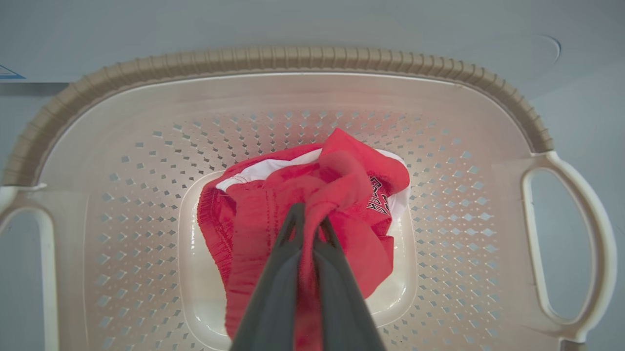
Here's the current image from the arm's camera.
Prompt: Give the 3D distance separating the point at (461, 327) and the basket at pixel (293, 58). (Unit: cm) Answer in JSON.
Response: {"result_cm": 20.9}

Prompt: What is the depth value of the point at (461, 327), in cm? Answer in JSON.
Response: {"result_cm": 16.4}

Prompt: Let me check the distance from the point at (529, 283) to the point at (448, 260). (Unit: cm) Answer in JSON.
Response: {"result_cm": 5.9}

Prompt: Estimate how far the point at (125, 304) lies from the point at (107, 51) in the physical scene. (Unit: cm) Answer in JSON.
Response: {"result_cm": 18.3}

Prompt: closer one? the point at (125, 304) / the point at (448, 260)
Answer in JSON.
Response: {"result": "point at (125, 304)"}

